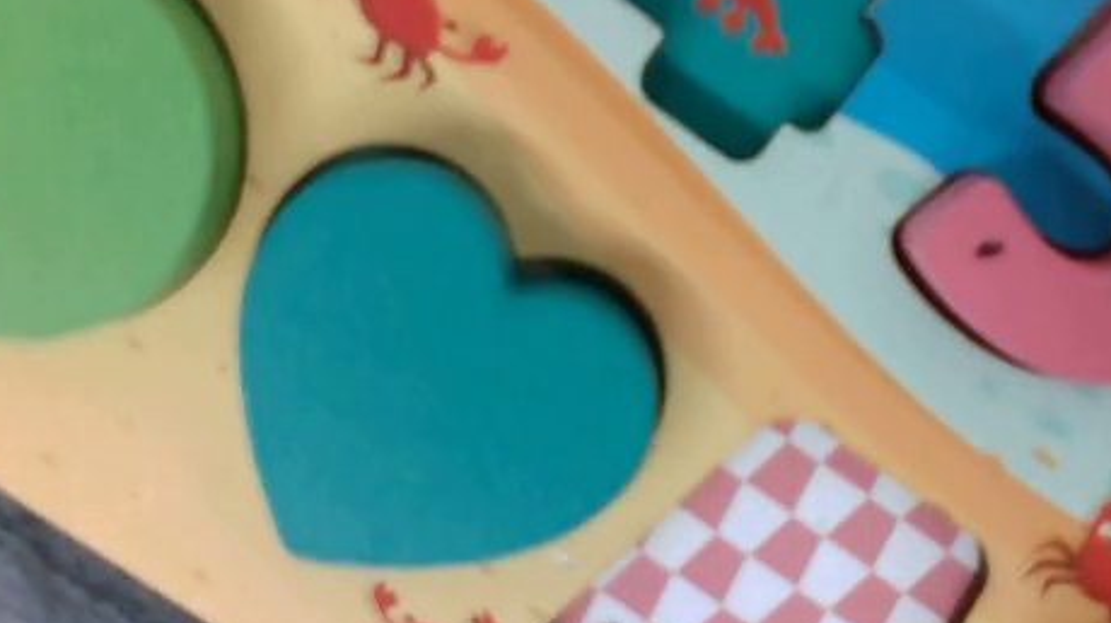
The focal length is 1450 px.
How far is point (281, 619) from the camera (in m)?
0.133
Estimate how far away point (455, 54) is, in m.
0.121
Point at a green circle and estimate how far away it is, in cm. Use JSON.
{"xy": [44, 117], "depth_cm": 11.6}
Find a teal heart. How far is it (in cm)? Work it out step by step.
Pixel: (435, 375)
Endpoints: (242, 357), (660, 357)
Apparent size = 660 − 242 = 418 px
Physical size ≈ 3.5 cm
Depth = focal length × physical size ÷ apparent size = 1450 × 3.5 ÷ 418 = 12.1 cm
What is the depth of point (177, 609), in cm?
13.9
